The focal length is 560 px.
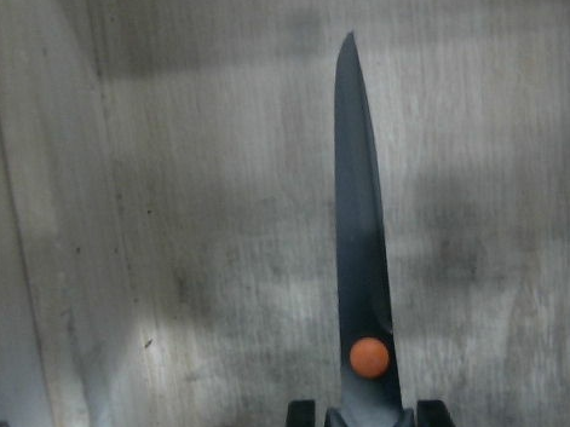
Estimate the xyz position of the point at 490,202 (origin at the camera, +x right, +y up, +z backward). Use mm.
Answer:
(61, 3, -162)

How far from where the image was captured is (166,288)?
17.9 centimetres

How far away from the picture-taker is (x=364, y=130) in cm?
14.3

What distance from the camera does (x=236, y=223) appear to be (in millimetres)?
173

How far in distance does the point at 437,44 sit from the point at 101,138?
101mm

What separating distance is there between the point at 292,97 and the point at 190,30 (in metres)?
0.035

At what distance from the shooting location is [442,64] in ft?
0.520

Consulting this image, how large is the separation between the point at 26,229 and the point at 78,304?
0.077 ft

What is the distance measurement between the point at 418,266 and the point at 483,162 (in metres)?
0.036

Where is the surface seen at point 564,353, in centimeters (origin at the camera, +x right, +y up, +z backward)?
(8.5, -4.3, -16.5)

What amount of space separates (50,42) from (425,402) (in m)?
0.137

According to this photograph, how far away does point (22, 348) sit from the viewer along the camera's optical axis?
0.448ft

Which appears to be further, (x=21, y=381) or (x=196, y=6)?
(x=196, y=6)

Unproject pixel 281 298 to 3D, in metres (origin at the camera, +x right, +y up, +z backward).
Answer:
(-0.001, -0.026, -0.175)

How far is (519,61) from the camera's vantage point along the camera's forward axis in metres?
0.156

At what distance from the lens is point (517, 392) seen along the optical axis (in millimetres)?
169

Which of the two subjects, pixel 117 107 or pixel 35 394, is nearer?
pixel 35 394

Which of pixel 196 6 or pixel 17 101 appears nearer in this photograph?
pixel 17 101

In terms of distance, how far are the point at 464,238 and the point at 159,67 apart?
0.103 m

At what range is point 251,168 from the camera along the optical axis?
170 millimetres

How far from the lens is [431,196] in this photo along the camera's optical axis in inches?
6.46
